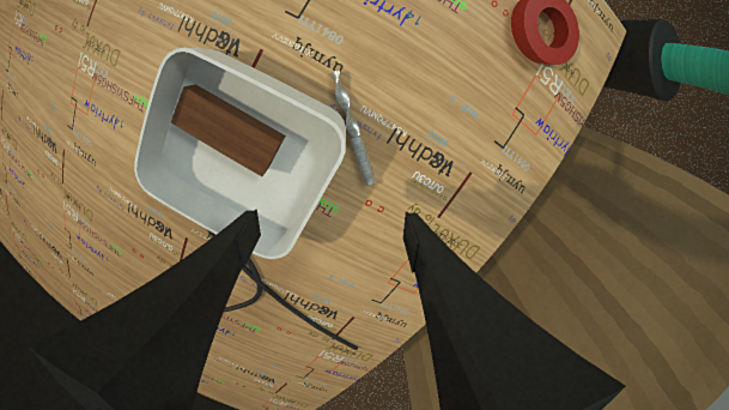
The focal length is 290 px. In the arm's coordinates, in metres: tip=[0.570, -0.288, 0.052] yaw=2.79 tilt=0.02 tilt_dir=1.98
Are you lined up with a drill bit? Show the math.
Drill bit: at (353, 132)
Going straight down, the gripper lands at: (337, 161)
Offset right in the picture: about 0.012 m
Offset up in the picture: about 0.023 m
Picture right, in the arm's axes = (cos(yaw), sin(yaw)) = (cos(2.79), sin(2.79)) = (-0.939, 0.344)
Picture up, in the arm's axes = (-sin(yaw), cos(yaw)) = (-0.344, -0.939)
Move = offset right * picture right + offset up * picture up = 0.012 * (-0.939, 0.344) + 0.023 * (-0.344, -0.939) = (-0.019, -0.017) m
Goal = tip + move = (0.570, -0.288) + (-0.019, -0.017) = (0.551, -0.305) m
Length of the move = sqrt((-0.019)^2 + (-0.017)^2) = 0.025 m
Lined up (within 0.02 m)? 0.025 >= 0.02, so no
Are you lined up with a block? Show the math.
Block: at (226, 128)
Going straight down, the gripper lands at: (337, 161)
Offset right in the picture: about -0.076 m
Offset up in the picture: about 0.031 m
Picture right, in the arm's axes = (cos(yaw), sin(yaw)) = (cos(2.79), sin(2.79)) = (-0.939, 0.344)
Picture up, in the arm's axes = (-sin(yaw), cos(yaw)) = (-0.344, -0.939)
Move = offset right * picture right + offset up * picture up = -0.076 * (-0.939, 0.344) + 0.031 * (-0.344, -0.939) = (0.061, -0.055) m
Goal = tip + move = (0.570, -0.288) + (0.061, -0.055) = (0.631, -0.343) m
Length of the move = sqrt(0.061^2 + (-0.055)^2) = 0.082 m
Lined up (within 0.02 m)? 0.082 >= 0.02, so no
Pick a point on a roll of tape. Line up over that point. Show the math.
Roll of tape: at (560, 25)
Going straight down, the gripper lands at: (337, 161)
Offset right in the picture: about 0.176 m
Offset up in the picture: about 0.118 m
Picture right, in the arm's axes = (cos(yaw), sin(yaw)) = (cos(2.79), sin(2.79)) = (-0.939, 0.344)
Picture up, in the arm's axes = (-sin(yaw), cos(yaw)) = (-0.344, -0.939)
Move = offset right * picture right + offset up * picture up = 0.176 * (-0.939, 0.344) + 0.118 * (-0.344, -0.939) = (-0.206, -0.050) m
Goal = tip + move = (0.570, -0.288) + (-0.206, -0.050) = (0.364, -0.338) m
Length of the move = sqrt((-0.206)^2 + (-0.050)^2) = 0.212 m
Lined up before the move (within 0.02 m)? 0.212 >= 0.02, so no
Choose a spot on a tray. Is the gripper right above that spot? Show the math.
Tray: at (219, 179)
Going straight down, the gripper lands at: (337, 161)
Offset right in the picture: about -0.096 m
Offset up in the picture: about -0.014 m
Picture right, in the arm's axes = (cos(yaw), sin(yaw)) = (cos(2.79), sin(2.79)) = (-0.939, 0.344)
Picture up, in the arm's axes = (-sin(yaw), cos(yaw)) = (-0.344, -0.939)
Move = offset right * picture right + offset up * picture up = -0.096 * (-0.939, 0.344) + (-0.014) * (-0.344, -0.939) = (0.095, -0.020) m
Goal = tip + move = (0.570, -0.288) + (0.095, -0.020) = (0.665, -0.308) m
Length of the move = sqrt(0.095^2 + (-0.020)^2) = 0.097 m
Lined up (within 0.02 m)? 0.097 >= 0.02, so no
